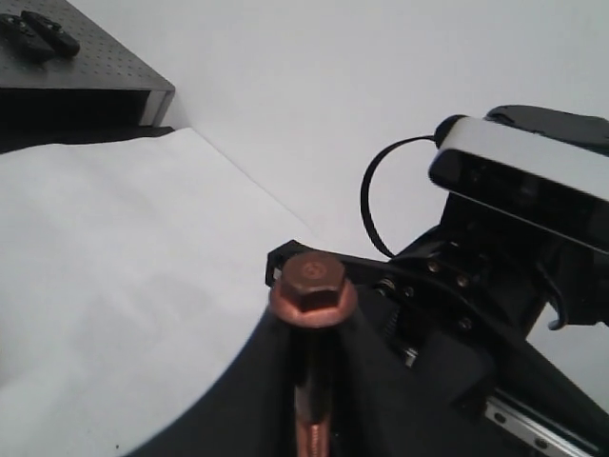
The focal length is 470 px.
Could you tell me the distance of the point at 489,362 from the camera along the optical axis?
153 millimetres

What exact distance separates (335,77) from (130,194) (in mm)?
350

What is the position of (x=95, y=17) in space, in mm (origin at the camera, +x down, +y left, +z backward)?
(-358, 394, -893)

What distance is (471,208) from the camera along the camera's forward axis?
197 mm

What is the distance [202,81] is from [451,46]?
0.423 m

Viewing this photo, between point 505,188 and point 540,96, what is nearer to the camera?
point 505,188

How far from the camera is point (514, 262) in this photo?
19.1 centimetres

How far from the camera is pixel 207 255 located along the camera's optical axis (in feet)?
1.984

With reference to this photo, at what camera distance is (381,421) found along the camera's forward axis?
6.7 cm

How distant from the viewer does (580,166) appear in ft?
0.492

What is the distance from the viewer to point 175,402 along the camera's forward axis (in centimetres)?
41.7

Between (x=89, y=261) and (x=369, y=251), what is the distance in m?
0.439

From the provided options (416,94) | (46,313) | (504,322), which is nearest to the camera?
(504,322)

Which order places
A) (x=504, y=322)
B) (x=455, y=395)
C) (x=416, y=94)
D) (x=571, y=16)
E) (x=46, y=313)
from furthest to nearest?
(x=416, y=94) > (x=571, y=16) > (x=46, y=313) > (x=504, y=322) > (x=455, y=395)

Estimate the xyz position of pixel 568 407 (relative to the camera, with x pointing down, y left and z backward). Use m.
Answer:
(0.062, -0.081, -0.146)

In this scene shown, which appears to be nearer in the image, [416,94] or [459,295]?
[459,295]

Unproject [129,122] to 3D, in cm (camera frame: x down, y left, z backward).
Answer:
(-14.7, 30.1, -81.2)

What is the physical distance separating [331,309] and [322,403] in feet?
0.085

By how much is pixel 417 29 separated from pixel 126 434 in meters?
0.600

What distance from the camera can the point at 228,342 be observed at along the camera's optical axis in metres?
0.506

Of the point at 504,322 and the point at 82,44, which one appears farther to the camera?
the point at 82,44

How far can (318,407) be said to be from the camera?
0.110 meters

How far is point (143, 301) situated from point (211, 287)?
0.093m
